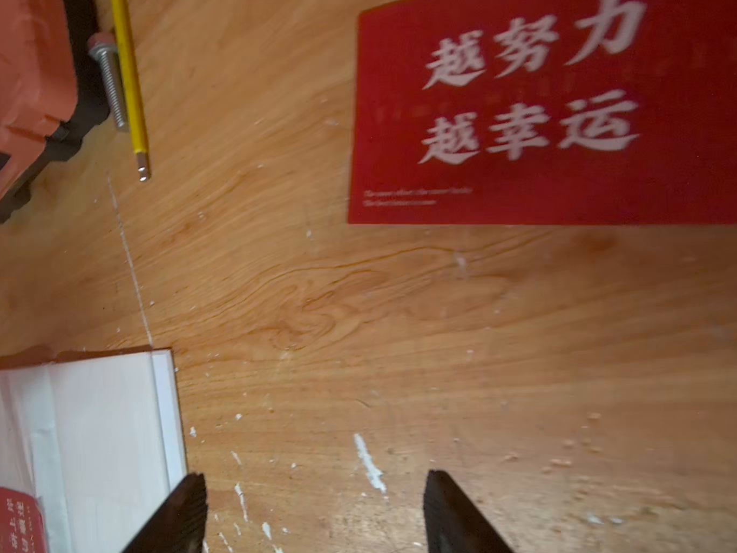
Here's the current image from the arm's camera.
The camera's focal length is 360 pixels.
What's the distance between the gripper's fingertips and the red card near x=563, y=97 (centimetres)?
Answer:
15.4 cm
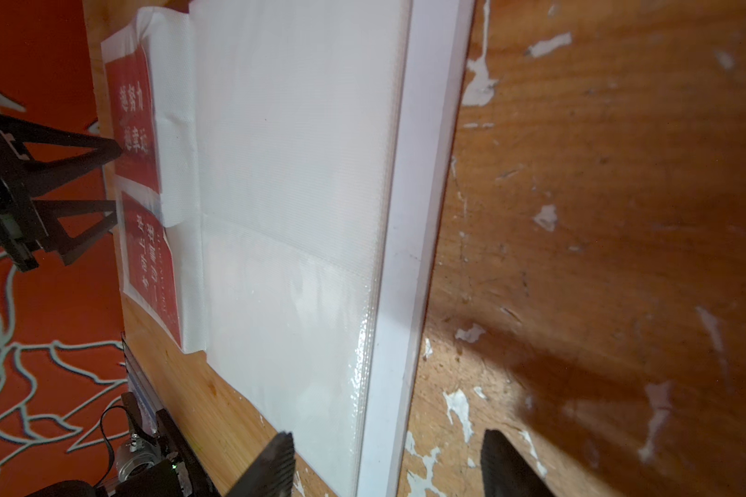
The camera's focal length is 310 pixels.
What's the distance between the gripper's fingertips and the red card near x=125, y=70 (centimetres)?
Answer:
32.8 cm
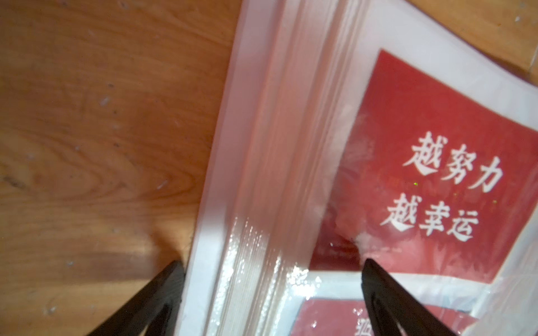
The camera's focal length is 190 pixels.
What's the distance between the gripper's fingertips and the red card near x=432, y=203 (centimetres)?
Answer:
9.7 cm
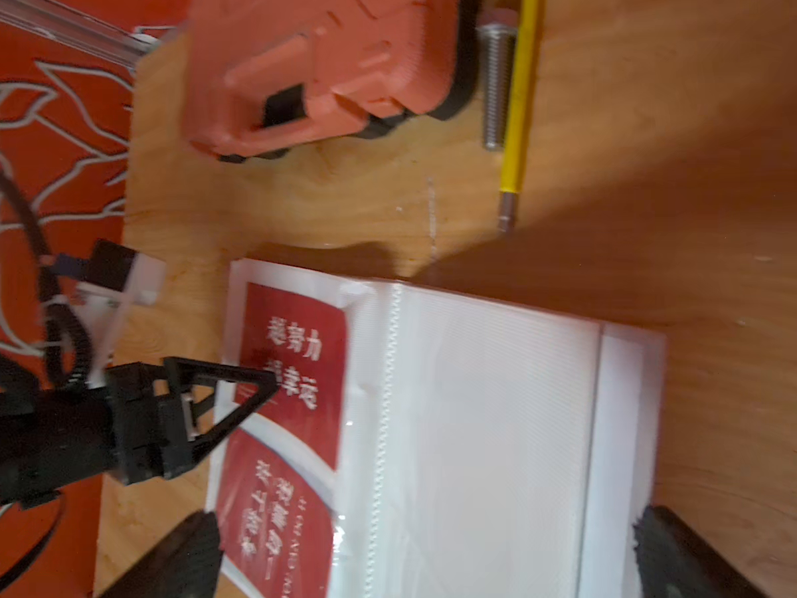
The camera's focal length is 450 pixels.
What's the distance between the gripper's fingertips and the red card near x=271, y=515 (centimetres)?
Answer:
27.1 cm
